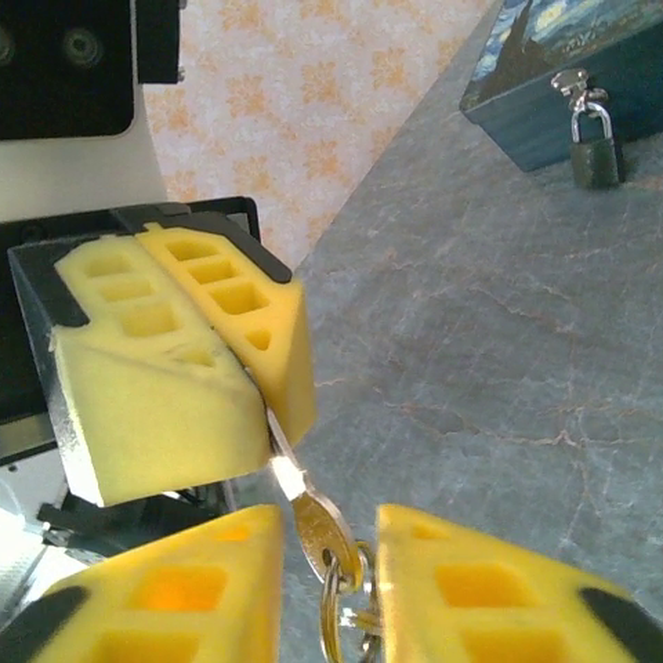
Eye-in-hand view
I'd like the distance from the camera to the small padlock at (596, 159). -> 33.2 cm
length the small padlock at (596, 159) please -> 5.4 cm
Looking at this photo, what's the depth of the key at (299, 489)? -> 9.5 cm
